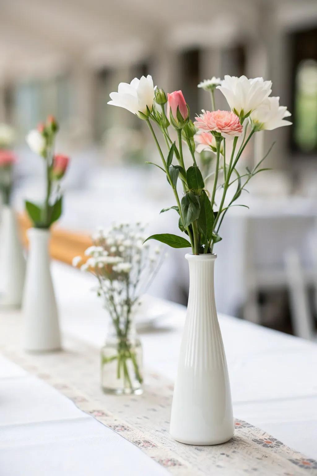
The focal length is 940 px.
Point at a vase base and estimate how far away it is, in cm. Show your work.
Location: (203, 442)
Edge pixels: (172, 437), (230, 438)
Size in the image = sqrt((230 - 172)**2 + (438 - 437)**2) = 58 px
Physical size ~ 6.2 cm
Depth = focal length * physical size / size in the image = 940 * 6.2 / 58 = 100.5 cm
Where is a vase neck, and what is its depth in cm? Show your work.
Location: (202, 284)
Edge pixels: (200, 255), (204, 314)
Size in the image = sqrt((204 - 200)**2 + (314 - 255)**2) = 59 px
Physical size ~ 6.2 cm
Depth = focal length * physical size / size in the image = 940 * 6.2 / 59 = 98.8 cm
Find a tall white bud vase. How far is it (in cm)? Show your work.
Location: (202, 366)
Edge pixels: (201, 255), (202, 443)
Size in the image = sqrt((202 - 201)**2 + (443 - 255)**2) = 188 px
Physical size ~ 19.8 cm
Depth = focal length * physical size / size in the image = 940 * 19.8 / 188 = 99.0 cm
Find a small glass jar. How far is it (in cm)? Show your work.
Location: (121, 363)
Edge pixels: (111, 323), (122, 394)
Size in the image = sqrt((122 - 111)**2 + (394 - 323)**2) = 72 px
Physical size ~ 9.1 cm
Depth = focal length * physical size / size in the image = 940 * 9.1 / 72 = 118.8 cm
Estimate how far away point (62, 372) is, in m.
1.294
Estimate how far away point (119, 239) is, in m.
1.249
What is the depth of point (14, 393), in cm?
119.7
